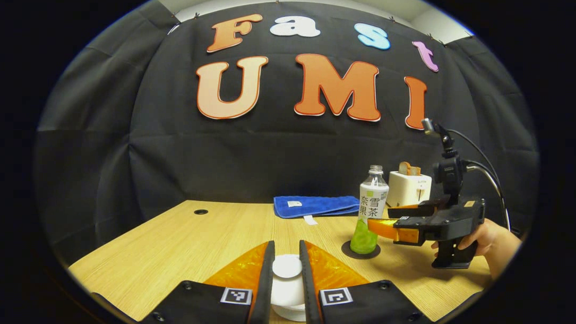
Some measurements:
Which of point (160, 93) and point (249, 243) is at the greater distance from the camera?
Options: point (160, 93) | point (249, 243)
point (160, 93)
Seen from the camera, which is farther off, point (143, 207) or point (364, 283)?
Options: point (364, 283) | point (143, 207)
point (143, 207)
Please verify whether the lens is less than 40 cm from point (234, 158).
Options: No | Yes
No
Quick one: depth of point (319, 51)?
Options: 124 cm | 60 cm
60 cm
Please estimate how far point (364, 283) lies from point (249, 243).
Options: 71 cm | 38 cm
38 cm
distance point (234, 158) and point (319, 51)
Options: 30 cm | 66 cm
66 cm
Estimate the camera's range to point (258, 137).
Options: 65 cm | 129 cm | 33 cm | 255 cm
65 cm
